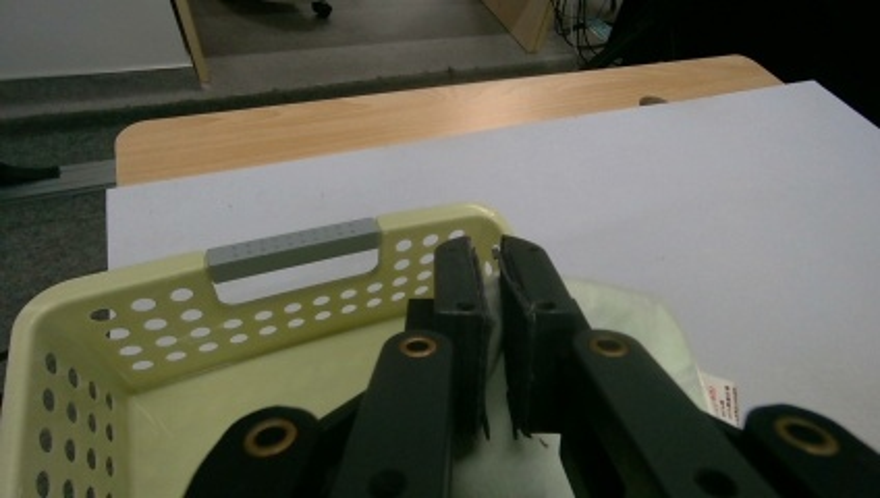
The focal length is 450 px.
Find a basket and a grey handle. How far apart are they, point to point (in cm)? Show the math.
Basket: pixel (125, 320), depth ≈ 19.4 cm
Grey handle: pixel (291, 250), depth ≈ 20.7 cm
Offset across the image ≈ 7.5 cm
Depth offset = 20.7 − 19.4 = 1.3 cm
Total distance = √(offset across the image² + depth offset²) = √(7.5² + 1.3²) = 7.6 cm
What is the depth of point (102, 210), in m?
1.01
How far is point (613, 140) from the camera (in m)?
0.44
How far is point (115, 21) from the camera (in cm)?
106.5
